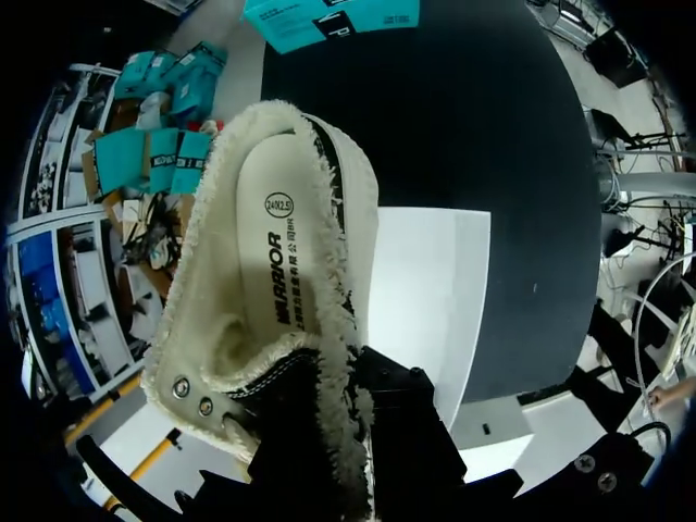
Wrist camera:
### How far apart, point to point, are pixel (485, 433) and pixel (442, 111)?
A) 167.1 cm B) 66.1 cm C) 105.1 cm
C

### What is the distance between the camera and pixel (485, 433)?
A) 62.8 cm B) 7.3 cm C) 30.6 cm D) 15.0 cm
A

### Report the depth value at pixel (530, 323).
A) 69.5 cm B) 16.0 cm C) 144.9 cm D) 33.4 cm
D

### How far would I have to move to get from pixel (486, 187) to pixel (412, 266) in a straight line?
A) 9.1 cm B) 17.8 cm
B

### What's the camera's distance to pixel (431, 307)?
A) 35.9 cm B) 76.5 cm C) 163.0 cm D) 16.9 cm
A

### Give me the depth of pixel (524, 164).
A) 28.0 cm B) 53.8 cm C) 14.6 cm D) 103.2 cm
A

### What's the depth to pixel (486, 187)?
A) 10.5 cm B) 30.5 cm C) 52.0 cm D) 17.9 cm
B

